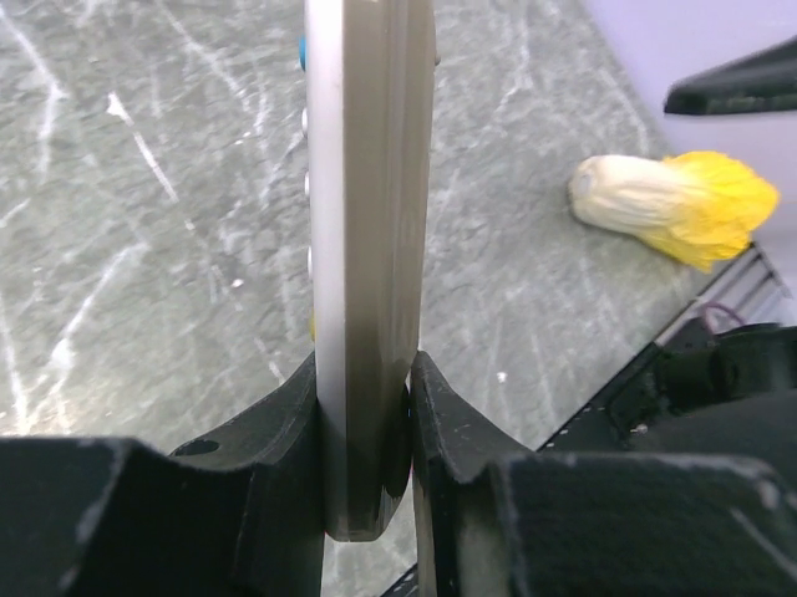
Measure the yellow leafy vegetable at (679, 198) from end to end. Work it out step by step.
True size ≈ 19.3 cm
Endpoints: (585, 160), (754, 229)
Size in pixels = sqrt((754 - 585)^2 + (229 - 160)^2) = 183 px
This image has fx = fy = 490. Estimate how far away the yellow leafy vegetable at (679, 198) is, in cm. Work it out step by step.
Distance = focal length * true size / size in pixels = 490 * 19.3 / 183 = 51.7 cm
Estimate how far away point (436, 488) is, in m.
0.065
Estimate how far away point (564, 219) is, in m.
0.532
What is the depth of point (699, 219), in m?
0.505
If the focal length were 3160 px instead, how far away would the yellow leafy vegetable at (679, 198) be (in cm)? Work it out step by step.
Distance = focal length * true size / size in pixels = 3160 * 19.3 / 183 = 333.3 cm
